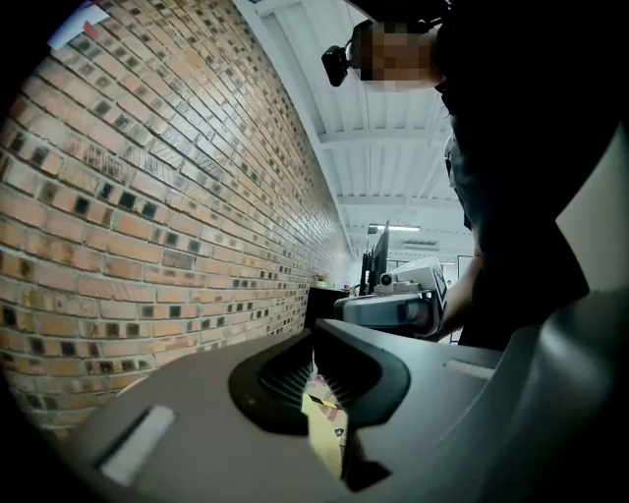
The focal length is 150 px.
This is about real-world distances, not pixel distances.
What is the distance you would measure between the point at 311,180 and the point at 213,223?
47.29 inches

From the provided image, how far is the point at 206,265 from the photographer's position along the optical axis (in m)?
0.516

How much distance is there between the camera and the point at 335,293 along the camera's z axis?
168.4 cm

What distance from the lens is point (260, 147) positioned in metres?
0.733

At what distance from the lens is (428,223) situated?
11.937 feet

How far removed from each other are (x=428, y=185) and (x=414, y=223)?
5.581 feet

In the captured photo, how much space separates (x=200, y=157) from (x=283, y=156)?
66.1 cm

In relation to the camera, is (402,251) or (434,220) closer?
(434,220)

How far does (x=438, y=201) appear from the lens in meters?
2.638

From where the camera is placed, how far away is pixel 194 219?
1.474 ft

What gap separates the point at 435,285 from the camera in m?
0.162

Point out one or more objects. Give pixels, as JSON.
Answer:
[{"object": "brick wall", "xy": [147, 227]}]

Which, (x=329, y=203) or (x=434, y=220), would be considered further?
(x=434, y=220)

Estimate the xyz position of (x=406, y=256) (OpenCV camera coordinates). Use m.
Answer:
(3.310, 0.273, 4.859)

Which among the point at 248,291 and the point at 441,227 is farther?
the point at 441,227

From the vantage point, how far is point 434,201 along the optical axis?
266.2 centimetres

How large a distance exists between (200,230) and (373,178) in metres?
2.795

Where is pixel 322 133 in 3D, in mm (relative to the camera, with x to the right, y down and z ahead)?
(111, -1587, 1716)
